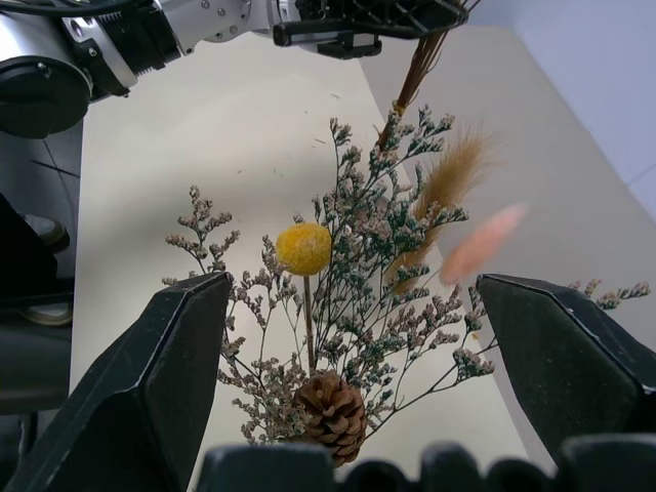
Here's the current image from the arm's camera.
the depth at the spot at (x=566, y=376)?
About 72 mm
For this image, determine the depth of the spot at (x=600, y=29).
About 646 mm
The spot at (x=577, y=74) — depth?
About 687 mm
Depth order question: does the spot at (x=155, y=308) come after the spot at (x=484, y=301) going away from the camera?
No
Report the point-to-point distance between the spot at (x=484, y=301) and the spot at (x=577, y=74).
About 760 mm
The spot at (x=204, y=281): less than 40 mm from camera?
No
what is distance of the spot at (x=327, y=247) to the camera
About 165 mm
